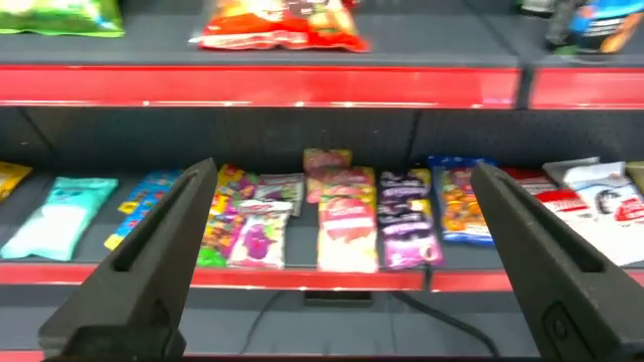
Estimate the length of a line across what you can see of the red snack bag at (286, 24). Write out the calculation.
Real span ≈ 15.6 cm
Opposite edges: (209, 23), (355, 26)
Span in pixels = √((355 − 209)² + (26 − 23)²) = 146 px
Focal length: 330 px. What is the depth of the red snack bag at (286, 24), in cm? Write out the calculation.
Depth = focal length × real span / span in pixels = 330 × 15.6 / 146 = 35.3 cm
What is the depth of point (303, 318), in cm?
94.5
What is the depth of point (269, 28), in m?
0.35
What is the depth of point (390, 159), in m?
0.80
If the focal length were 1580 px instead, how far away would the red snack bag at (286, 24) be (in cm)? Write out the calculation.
Depth = focal length × real span / span in pixels = 1580 × 15.6 / 146 = 168.8 cm
